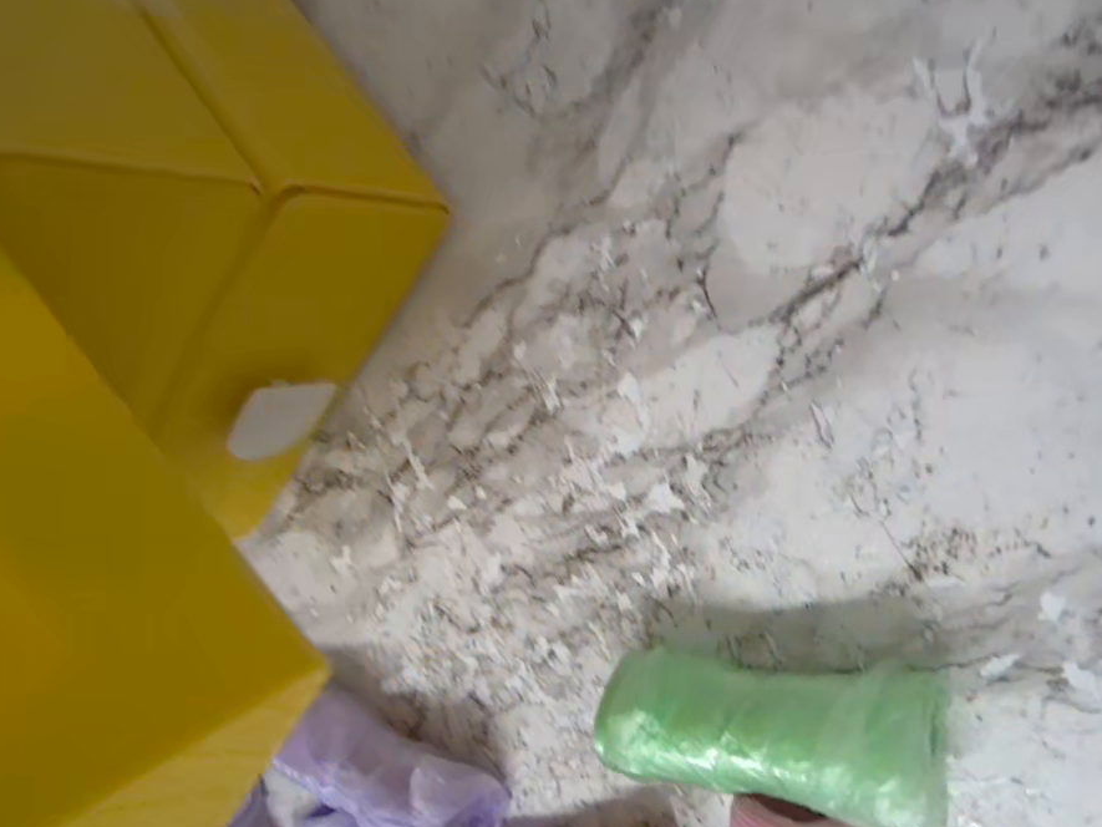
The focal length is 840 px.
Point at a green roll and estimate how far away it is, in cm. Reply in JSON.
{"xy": [833, 742], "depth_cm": 22.4}
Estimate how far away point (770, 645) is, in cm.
27.1
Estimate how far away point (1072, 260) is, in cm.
21.4
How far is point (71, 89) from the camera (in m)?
0.202
